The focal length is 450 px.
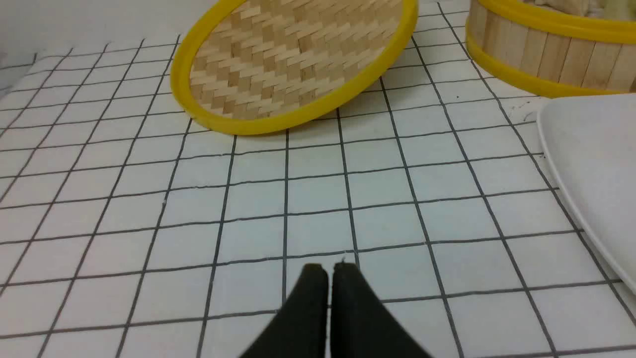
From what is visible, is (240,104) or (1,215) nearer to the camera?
(1,215)

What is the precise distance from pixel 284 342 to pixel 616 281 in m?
0.260

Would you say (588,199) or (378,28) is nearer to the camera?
(588,199)

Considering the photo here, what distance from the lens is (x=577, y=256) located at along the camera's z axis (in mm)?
279

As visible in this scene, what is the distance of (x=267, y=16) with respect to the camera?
527 millimetres

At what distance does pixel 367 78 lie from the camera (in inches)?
14.93

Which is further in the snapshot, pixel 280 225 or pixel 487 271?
pixel 280 225

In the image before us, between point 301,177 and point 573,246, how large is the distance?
0.195 meters

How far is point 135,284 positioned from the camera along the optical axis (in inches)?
11.69

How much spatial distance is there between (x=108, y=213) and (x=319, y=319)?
0.310 meters

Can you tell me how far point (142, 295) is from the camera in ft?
0.952

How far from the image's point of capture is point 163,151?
0.405 meters

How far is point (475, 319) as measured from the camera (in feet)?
0.837

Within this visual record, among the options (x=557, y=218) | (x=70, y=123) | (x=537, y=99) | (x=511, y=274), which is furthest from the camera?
(x=70, y=123)

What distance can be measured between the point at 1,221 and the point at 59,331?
136 millimetres

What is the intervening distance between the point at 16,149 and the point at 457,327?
16.53 inches

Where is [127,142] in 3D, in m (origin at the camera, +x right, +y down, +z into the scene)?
(-0.179, -0.039, 0.420)

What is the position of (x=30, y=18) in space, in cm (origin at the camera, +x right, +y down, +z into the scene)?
(-36.2, -20.9, 56.2)

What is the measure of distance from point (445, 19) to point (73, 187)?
447mm

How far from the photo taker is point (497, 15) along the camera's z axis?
1.349 feet

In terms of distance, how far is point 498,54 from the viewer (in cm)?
43.0

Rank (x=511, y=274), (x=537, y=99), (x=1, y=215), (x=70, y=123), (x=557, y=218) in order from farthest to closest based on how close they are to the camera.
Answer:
1. (x=70, y=123)
2. (x=537, y=99)
3. (x=1, y=215)
4. (x=557, y=218)
5. (x=511, y=274)

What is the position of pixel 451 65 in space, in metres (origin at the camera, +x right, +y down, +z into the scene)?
(0.136, -0.123, 0.466)
